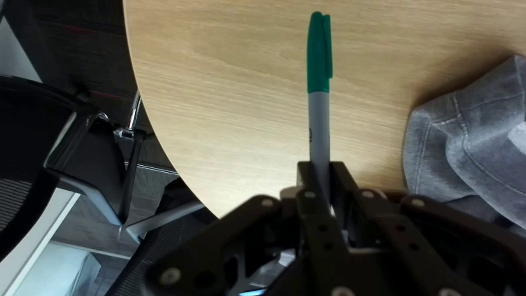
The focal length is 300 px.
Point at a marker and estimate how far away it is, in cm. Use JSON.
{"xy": [318, 39], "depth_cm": 16.7}
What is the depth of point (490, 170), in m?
0.284
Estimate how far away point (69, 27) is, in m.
1.147
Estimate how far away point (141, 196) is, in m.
2.044
